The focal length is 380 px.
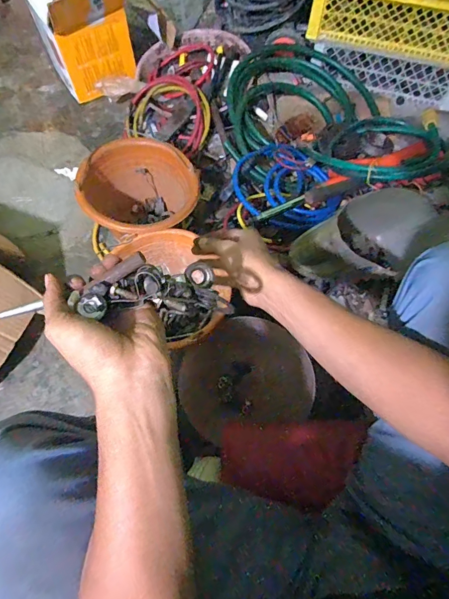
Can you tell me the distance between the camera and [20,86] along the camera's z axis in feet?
3.551

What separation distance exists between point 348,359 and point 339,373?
0.022 m

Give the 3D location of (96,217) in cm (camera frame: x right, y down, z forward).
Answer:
(-25.3, -16.2, 74.2)

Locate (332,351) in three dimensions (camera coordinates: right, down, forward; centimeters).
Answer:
(11.7, 5.6, 40.4)

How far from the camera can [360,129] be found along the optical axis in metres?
0.925

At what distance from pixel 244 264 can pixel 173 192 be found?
52.3cm

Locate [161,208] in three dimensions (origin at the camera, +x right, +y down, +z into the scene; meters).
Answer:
(-0.156, -0.226, 0.934)

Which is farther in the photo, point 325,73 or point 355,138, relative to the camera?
point 325,73

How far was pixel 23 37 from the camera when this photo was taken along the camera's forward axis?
1127 mm

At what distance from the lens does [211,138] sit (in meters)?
0.990

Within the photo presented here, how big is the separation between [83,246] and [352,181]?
2.110 feet

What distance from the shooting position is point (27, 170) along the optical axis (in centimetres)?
98.9

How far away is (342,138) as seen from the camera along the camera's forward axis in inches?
37.02

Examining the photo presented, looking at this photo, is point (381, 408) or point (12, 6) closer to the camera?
point (381, 408)

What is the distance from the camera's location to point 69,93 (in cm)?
108.1

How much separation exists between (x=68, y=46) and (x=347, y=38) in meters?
0.708

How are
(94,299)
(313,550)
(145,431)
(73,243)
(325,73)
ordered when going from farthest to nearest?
1. (325,73)
2. (73,243)
3. (313,550)
4. (94,299)
5. (145,431)

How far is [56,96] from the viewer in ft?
3.549

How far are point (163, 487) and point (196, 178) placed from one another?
661 mm

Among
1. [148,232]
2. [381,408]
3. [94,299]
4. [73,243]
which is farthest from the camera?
[73,243]

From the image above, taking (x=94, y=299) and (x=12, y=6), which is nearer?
(x=94, y=299)

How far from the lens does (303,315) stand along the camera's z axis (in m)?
0.418

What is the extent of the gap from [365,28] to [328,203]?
1.582ft
